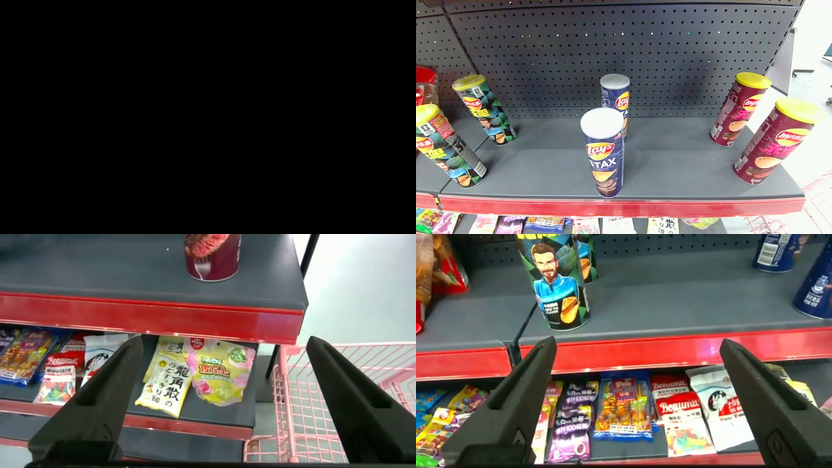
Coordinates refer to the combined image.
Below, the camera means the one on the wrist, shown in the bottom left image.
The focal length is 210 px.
Query: depth from camera for the spot at pixel <156, 424>
I need it in millimetres. Answer in a sentence.
Result: It's about 598 millimeters away.
Query: depth from camera for the spot at pixel <38, 314>
I need it in millimetres. Answer in a sentence.
Result: It's about 265 millimeters away.
Query: depth from camera for the spot at pixel <397, 265>
I need it in millimetres. Answer in a sentence.
Result: It's about 1839 millimeters away.
